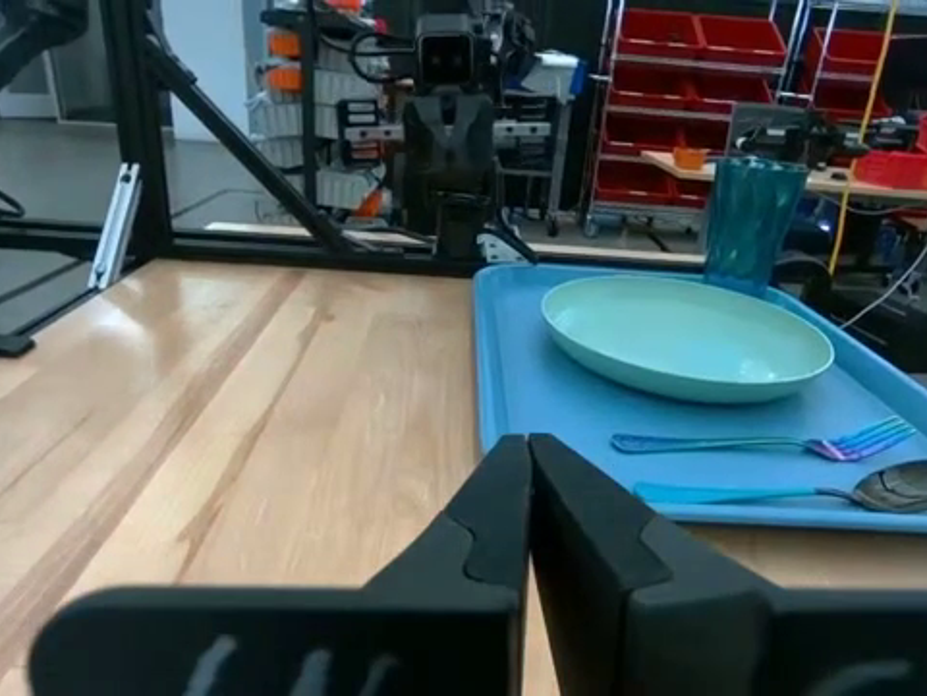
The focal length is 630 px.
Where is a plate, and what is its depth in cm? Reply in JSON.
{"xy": [686, 329], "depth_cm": 61.0}
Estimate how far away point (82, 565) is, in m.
0.295
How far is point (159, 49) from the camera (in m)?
0.628
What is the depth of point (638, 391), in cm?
49.0
